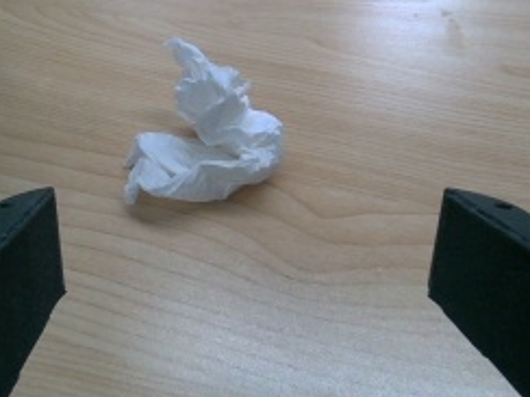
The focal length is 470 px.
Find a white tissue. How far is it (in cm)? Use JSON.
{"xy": [185, 170], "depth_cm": 18.4}
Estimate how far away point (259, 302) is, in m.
0.16
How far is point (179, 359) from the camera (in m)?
0.15
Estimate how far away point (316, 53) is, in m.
0.24
